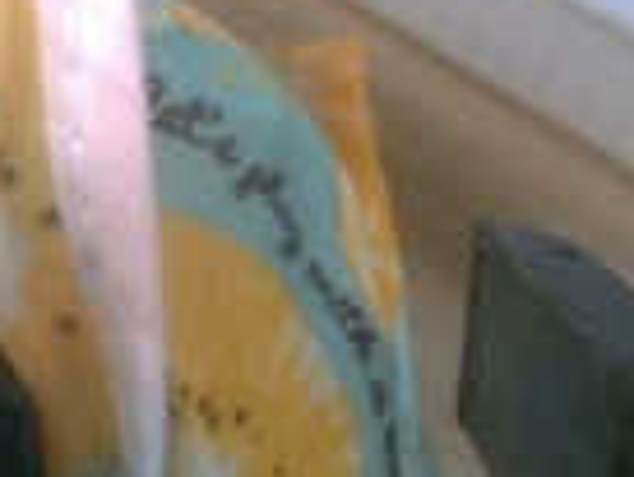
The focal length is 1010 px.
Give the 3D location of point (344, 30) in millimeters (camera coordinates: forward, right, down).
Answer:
(262, 6, -54)

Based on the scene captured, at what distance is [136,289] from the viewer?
0.087 metres

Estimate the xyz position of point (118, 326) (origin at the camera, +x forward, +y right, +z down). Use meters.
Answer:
(0.087, -0.018, 0.008)

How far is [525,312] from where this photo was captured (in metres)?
0.096

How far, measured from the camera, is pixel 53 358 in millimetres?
87

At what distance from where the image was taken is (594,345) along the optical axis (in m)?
0.084

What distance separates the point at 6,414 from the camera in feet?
0.249

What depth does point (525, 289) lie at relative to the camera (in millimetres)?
96

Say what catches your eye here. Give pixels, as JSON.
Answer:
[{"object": "white hem", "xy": [94, 71]}]

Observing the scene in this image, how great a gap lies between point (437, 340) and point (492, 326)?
4.72 inches

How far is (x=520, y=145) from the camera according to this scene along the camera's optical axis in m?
0.246

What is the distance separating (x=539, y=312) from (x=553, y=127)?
16.2 cm

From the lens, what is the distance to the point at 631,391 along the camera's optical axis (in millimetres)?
79

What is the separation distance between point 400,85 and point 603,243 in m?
0.062
